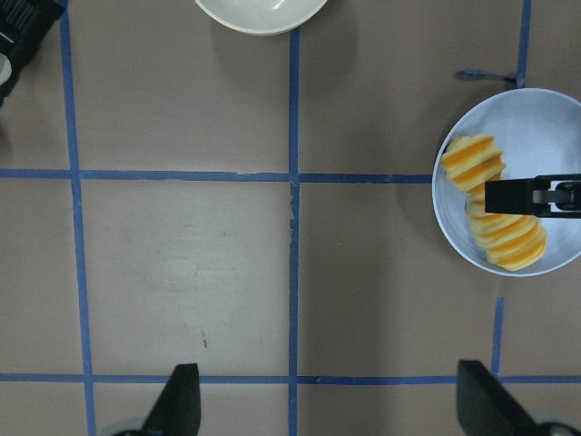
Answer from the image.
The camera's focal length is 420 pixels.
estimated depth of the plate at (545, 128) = 18.1 inches
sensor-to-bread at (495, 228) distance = 17.2 inches
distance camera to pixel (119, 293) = 19.0 inches
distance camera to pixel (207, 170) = 18.2 inches
